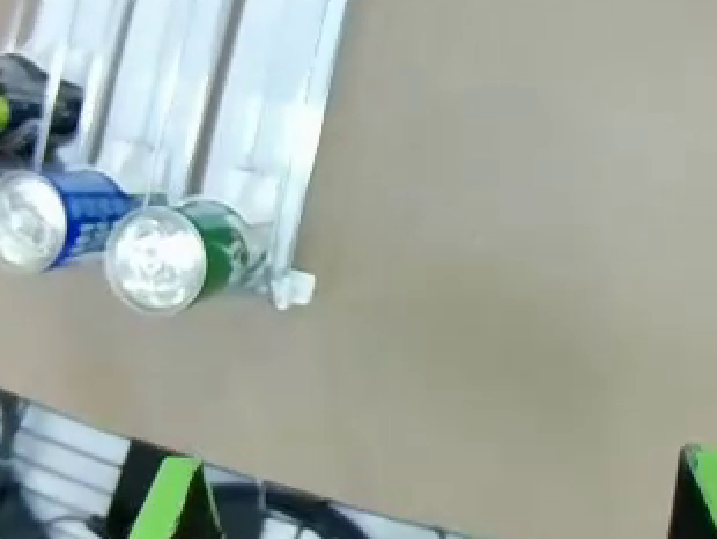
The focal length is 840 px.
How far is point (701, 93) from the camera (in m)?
0.498
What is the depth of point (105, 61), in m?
0.512
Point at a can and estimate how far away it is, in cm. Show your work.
Pixel: (181, 255)
Endpoints: (159, 205), (197, 300)
Size in the image = sqrt((197 - 159)^2 + (300 - 205)^2) = 102 px
Actual size: about 4.7 cm
Distance = focal length * actual size / size in the image = 840 * 4.7 / 102 = 38.7 cm
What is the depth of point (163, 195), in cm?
50.1
